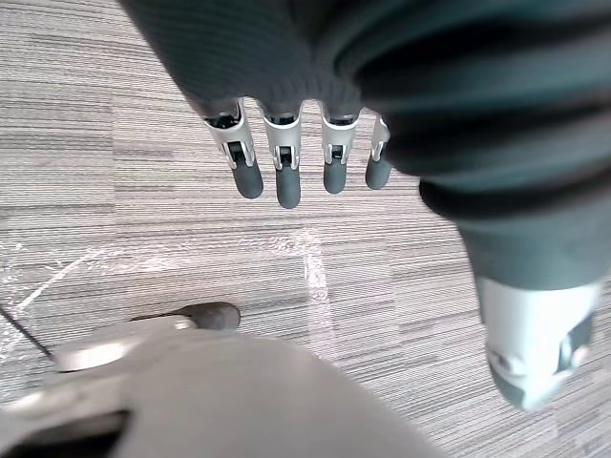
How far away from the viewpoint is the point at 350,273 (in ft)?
2.01

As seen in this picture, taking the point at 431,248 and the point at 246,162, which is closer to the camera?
the point at 246,162

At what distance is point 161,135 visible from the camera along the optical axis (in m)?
0.52

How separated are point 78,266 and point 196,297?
0.18 m

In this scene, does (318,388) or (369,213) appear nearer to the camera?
(318,388)

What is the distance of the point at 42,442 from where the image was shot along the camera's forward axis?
12.2 cm

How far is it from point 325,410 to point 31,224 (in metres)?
0.56

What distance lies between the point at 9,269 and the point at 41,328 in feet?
0.33

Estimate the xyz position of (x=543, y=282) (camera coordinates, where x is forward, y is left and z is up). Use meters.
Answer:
(0.065, -0.052, -0.011)

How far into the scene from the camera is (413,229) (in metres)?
0.68

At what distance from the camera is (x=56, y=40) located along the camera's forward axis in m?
0.48

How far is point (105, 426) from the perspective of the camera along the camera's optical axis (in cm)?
12.2

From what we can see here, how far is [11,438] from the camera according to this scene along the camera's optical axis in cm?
12.9

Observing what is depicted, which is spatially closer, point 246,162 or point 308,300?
point 246,162

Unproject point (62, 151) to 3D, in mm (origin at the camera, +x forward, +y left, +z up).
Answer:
(467, 408, 138)

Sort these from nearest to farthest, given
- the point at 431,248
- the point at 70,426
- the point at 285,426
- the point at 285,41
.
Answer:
the point at 285,41
the point at 285,426
the point at 70,426
the point at 431,248

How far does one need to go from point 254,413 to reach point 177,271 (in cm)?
45.0

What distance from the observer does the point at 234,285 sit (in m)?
0.53

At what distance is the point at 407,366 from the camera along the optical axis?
63.2cm

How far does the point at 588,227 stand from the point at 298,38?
0.07 meters

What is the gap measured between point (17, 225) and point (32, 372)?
0.731 ft

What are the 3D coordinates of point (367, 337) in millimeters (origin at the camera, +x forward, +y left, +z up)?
(607, -113, -213)

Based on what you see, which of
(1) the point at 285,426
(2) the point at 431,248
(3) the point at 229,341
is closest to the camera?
(1) the point at 285,426
